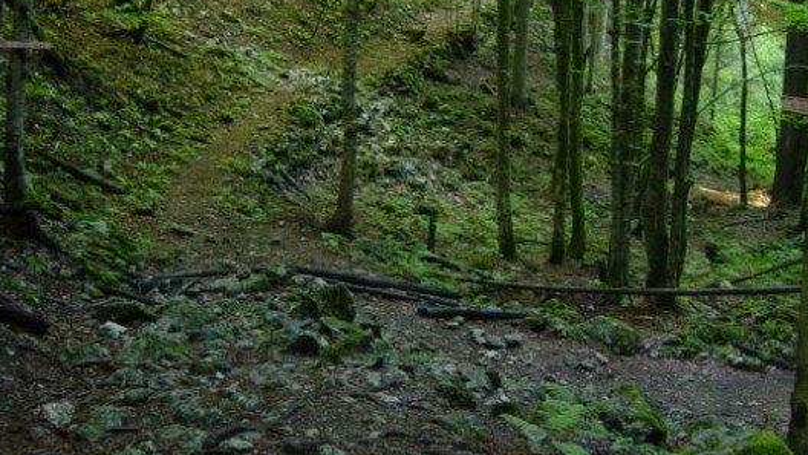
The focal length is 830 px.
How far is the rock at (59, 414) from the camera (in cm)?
458.6
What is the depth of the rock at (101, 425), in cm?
456.2
